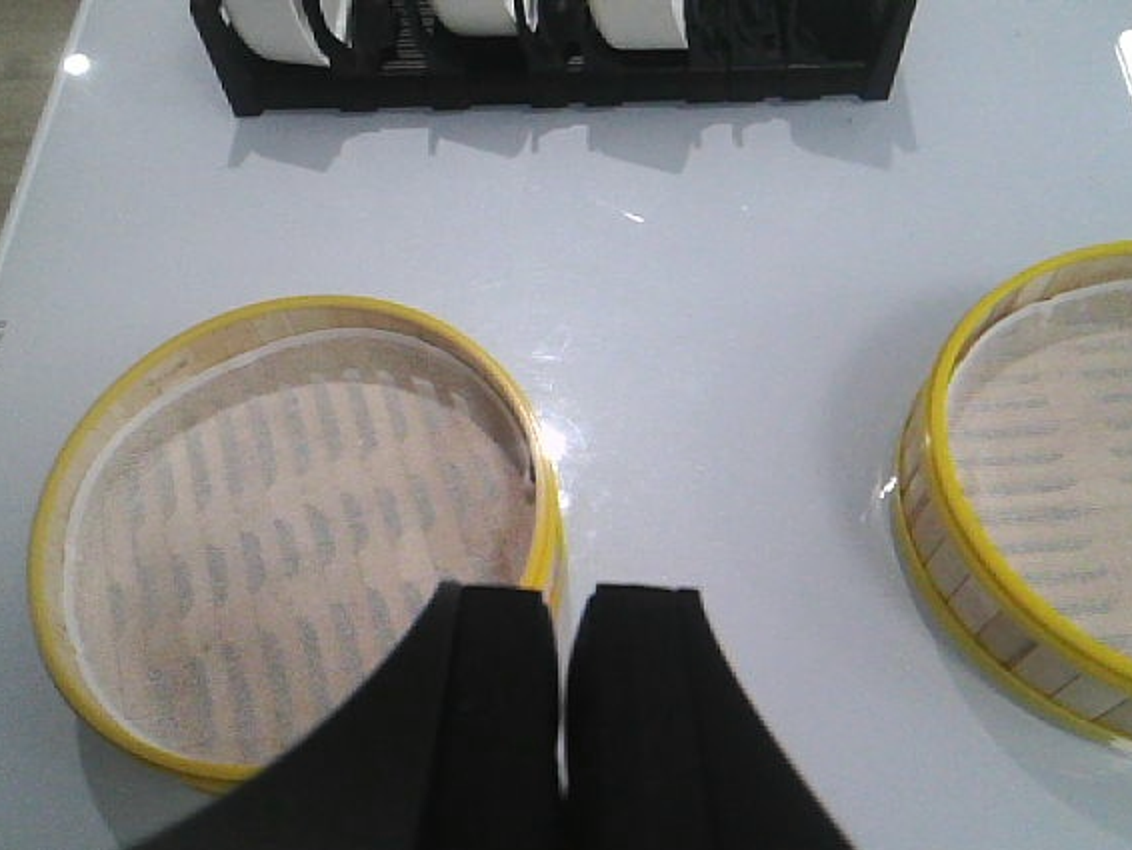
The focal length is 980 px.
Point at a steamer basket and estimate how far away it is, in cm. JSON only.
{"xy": [259, 505], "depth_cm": 46.1}
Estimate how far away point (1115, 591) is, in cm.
40.7
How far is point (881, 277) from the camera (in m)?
0.53
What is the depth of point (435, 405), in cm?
47.8
